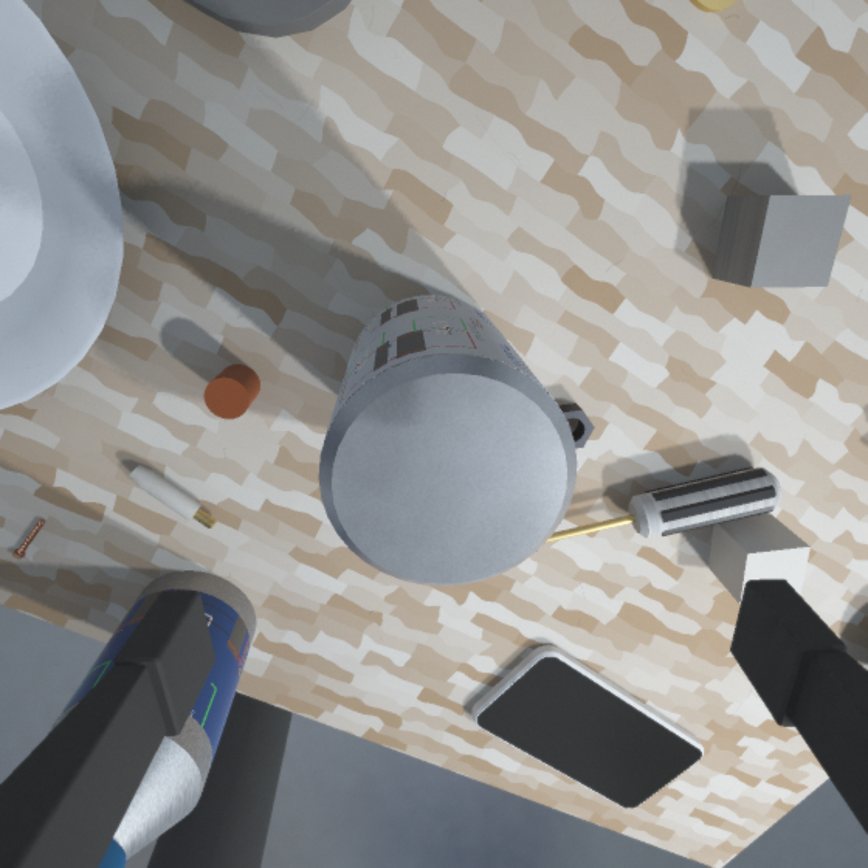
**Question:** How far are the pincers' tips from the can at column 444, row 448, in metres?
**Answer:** Approximately 0.057 metres.

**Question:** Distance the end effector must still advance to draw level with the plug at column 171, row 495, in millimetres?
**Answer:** Approximately 149 millimetres.

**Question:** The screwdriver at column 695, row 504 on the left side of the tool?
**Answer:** No.

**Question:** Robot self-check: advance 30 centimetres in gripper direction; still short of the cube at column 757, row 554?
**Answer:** No.

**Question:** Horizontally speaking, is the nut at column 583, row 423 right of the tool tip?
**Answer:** Yes.

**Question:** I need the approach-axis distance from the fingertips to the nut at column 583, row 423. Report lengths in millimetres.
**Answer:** Approximately 161 millimetres.

